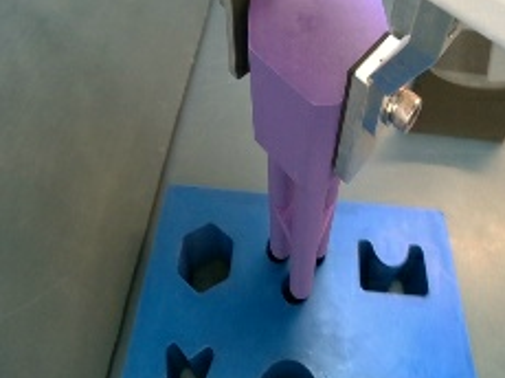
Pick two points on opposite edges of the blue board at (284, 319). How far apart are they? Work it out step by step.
Physical size ≈ 22.6 cm
Opposite edges: (137, 319), (462, 319)
Apparent size = 462 − 137 = 325 px
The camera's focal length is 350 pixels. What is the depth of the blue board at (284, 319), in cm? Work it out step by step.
Distance = focal length × physical size / apparent size = 350 × 22.6 / 325 = 24.3 cm
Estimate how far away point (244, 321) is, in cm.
23.6
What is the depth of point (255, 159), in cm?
36.2
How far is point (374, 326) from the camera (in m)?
0.236
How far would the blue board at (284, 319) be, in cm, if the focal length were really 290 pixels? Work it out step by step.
Distance = focal length × physical size / apparent size = 290 × 22.6 / 325 = 20.2 cm
